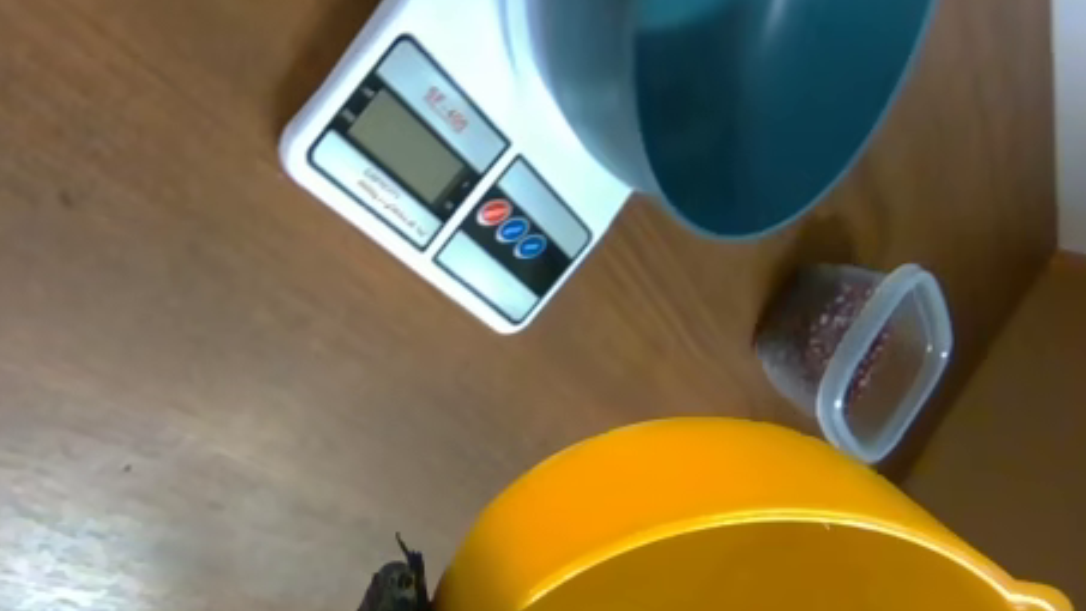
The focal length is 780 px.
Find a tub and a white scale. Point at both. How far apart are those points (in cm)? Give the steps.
Tub: at (890, 367), depth: about 59.1 cm
White scale: at (408, 140), depth: about 28.4 cm
Difference in the image plane: about 36.2 cm
Depth difference = 59.1 - 28.4 = 30.7 cm
Straight-line distance = sqrt(difference in the image plane^2 + depth difference^2) = sqrt(36.2^2 + 30.7^2) = 47.5 cm
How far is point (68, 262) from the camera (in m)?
0.248
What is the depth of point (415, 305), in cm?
34.3
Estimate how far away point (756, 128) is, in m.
0.327
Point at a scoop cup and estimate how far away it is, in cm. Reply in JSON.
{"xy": [765, 595], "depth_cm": 9.3}
